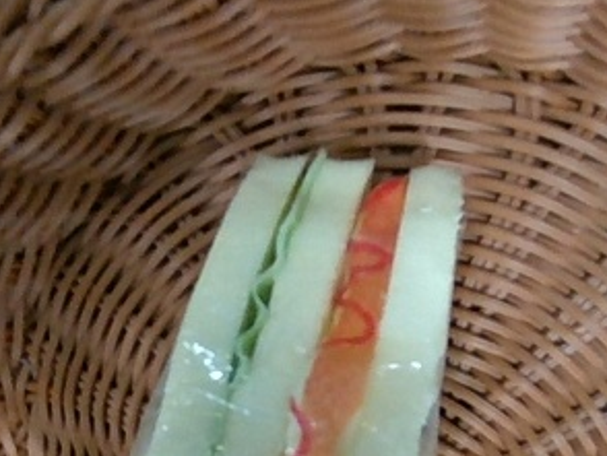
What's the distance to the spot at (463, 112) from the camera position in centimetres? Digits only.
Answer: 19.2
What's the distance to the spot at (96, 401) from the camera position in centimetres? Digits only.
Answer: 21.9
What's the distance to the spot at (3, 285) from the camera position in centimetres? Digits only.
Answer: 20.7
What's the distance to the spot at (98, 256) from the camera position in centimetres? Digits only.
Answer: 21.3
What's the distance to the spot at (413, 143) from the camera position in centimetres? Digits only.
Answer: 19.2
What's the distance to the spot at (366, 448) from the camera position in centimetres? Digits only.
Answer: 14.7
